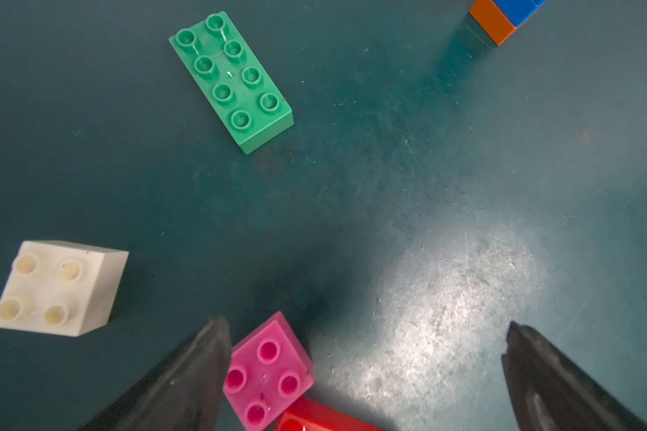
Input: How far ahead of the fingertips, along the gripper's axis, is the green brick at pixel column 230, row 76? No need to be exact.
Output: Around 0.09 m
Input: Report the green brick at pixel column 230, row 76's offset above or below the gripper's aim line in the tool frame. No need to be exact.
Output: Up by 0.06 m
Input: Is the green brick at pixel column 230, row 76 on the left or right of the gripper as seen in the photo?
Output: Left
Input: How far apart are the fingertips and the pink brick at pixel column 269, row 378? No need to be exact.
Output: Around 0.06 m
